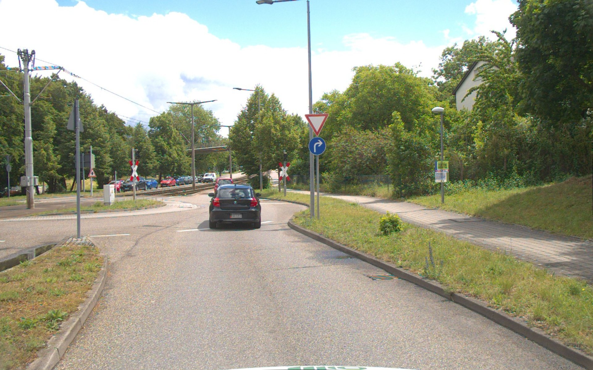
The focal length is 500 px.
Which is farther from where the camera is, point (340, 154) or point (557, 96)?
point (340, 154)

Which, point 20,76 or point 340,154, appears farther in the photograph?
point 20,76

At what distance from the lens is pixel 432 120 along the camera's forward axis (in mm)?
41102

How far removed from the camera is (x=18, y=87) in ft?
190

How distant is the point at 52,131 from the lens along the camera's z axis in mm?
49462

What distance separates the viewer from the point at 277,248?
38.8ft

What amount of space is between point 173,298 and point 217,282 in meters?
1.31

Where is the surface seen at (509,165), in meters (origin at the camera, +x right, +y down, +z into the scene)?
(10.71, -0.82, 25.69)

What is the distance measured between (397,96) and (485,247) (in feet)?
108

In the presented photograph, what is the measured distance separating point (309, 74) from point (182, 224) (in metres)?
7.14

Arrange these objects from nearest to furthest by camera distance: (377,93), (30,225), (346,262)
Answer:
1. (346,262)
2. (30,225)
3. (377,93)

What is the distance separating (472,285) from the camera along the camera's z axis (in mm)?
6814

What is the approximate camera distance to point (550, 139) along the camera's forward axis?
26281mm

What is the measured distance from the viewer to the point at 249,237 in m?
14.2

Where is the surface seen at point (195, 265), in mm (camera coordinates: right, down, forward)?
(-2028, 1528, 9578)

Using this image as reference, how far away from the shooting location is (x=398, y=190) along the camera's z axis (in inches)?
1066

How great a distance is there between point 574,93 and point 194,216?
1506cm

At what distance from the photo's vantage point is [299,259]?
33.5 ft

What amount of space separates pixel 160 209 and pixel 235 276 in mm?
17885

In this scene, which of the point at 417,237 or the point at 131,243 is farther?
the point at 131,243

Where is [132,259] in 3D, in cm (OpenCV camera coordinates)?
(-348, 153, 1031)

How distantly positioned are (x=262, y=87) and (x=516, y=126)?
27.9 metres

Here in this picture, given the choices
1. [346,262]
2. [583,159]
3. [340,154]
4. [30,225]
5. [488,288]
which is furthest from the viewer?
[340,154]
